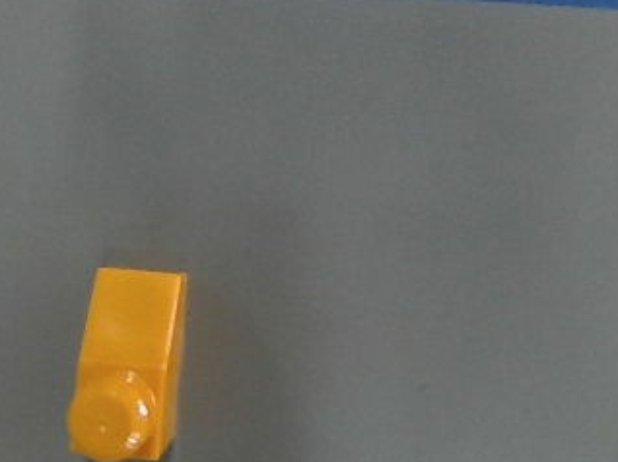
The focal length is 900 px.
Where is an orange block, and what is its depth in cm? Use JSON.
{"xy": [125, 408], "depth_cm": 29.2}
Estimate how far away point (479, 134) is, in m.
0.343
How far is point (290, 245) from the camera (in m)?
0.345
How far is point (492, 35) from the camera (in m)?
0.345
